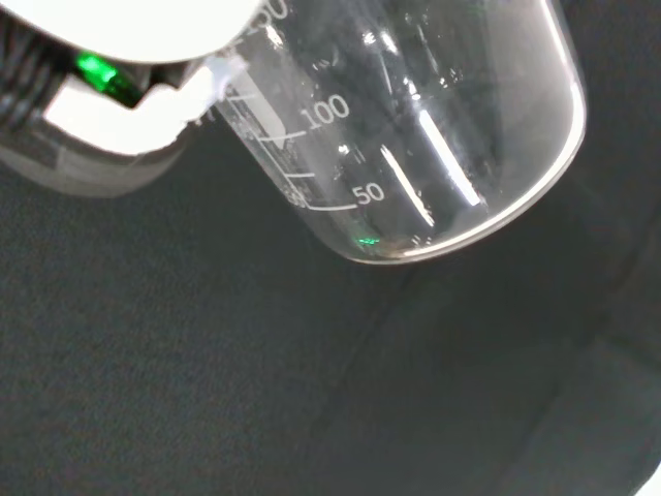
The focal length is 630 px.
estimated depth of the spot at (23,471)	28.4 centimeters.
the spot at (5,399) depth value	26.8 centimeters.
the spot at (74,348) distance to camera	27.7 centimeters.
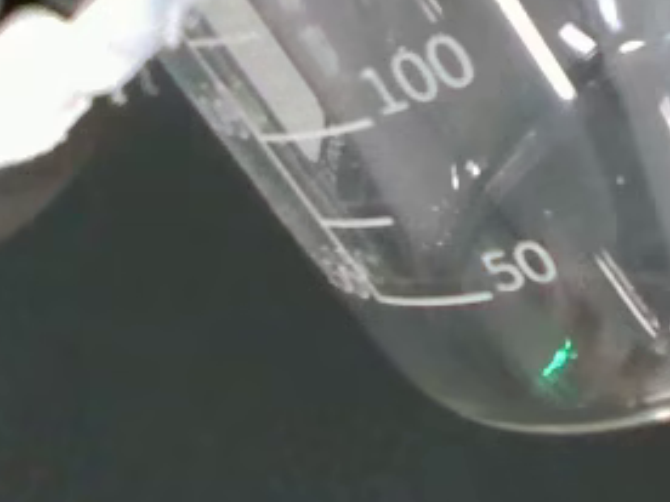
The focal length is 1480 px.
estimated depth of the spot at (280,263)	28.3 centimeters.
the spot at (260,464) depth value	28.2 centimeters.
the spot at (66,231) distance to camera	26.9 centimeters.
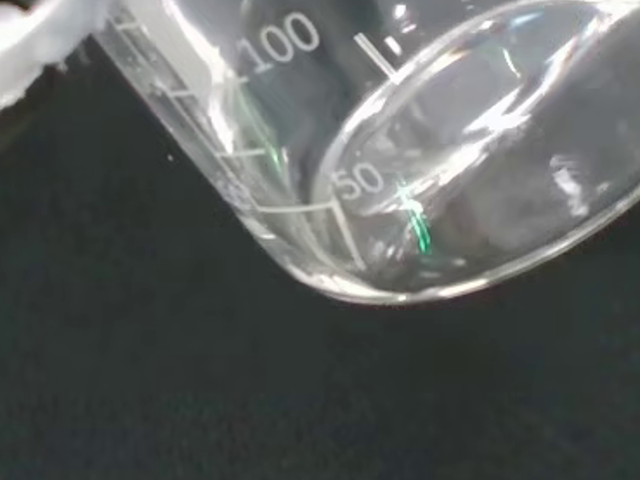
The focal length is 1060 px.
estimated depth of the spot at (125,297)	22.7 centimeters.
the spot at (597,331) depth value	23.1 centimeters.
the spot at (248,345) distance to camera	22.6 centimeters.
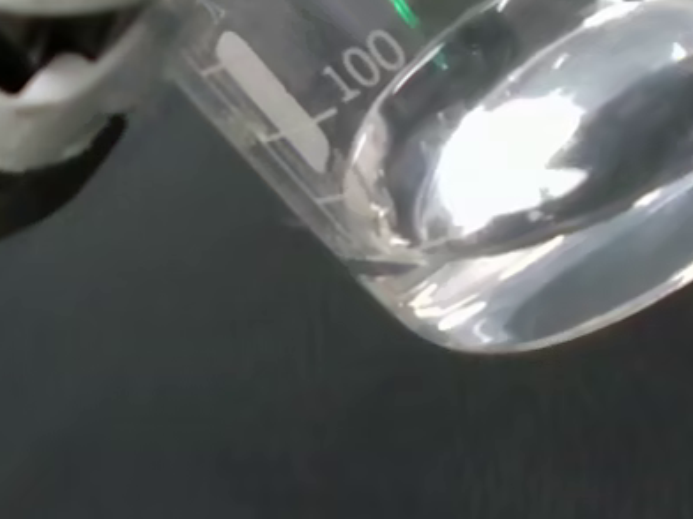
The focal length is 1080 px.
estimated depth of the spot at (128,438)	33.0 centimeters.
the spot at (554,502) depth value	23.2 centimeters.
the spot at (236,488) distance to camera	28.8 centimeters.
